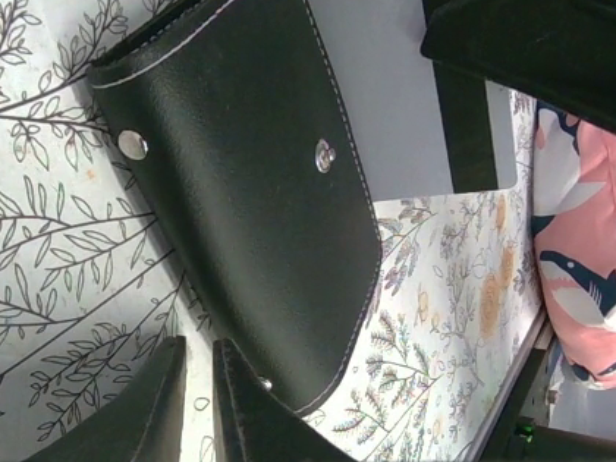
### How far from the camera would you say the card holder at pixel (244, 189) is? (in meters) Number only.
0.143

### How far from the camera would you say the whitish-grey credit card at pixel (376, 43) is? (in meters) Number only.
0.183

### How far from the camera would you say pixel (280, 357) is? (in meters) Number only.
0.158

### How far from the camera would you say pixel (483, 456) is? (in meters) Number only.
0.380

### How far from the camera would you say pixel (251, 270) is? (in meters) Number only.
0.147

